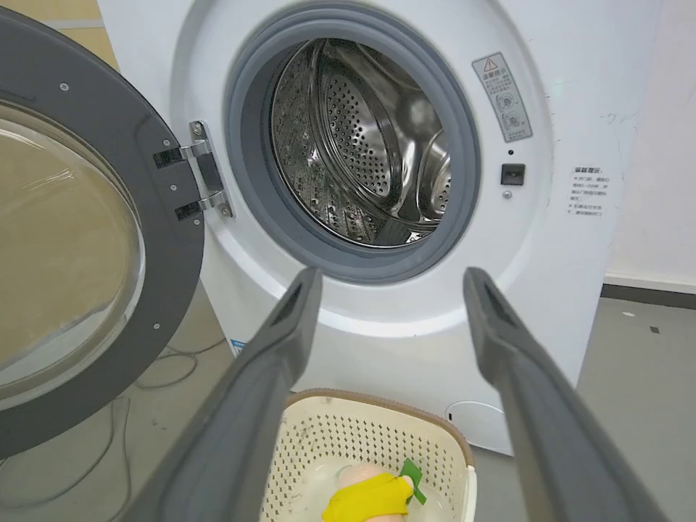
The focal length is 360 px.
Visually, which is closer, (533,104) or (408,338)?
(533,104)

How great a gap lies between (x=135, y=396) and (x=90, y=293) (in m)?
0.52

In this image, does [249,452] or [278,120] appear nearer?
[249,452]

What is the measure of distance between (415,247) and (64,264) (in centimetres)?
40.0

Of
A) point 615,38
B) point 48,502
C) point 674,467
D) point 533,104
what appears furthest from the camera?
point 48,502

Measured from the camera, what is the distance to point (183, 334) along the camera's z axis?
3.317ft

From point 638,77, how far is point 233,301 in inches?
24.63

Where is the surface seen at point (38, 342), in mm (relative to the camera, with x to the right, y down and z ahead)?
(-340, 90, 412)

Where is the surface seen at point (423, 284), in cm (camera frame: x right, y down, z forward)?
(10.0, 3.1, 46.2)

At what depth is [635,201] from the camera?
2.251ft

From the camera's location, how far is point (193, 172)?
1.676ft

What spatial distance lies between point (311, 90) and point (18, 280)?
58.1 cm

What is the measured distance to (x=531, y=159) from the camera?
0.33 metres

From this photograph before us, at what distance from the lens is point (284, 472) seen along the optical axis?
1.816ft

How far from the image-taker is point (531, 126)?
0.31 metres

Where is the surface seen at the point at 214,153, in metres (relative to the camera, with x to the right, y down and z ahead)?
(-0.185, -0.150, 0.514)

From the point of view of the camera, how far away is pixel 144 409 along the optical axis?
2.642 ft

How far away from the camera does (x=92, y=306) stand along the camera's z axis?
1.452 feet

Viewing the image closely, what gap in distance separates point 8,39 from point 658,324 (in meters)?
1.15

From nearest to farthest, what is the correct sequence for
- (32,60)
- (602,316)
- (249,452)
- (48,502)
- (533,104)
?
(249,452)
(533,104)
(32,60)
(48,502)
(602,316)

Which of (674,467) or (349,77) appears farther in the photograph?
(349,77)

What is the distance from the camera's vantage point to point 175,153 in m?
0.48
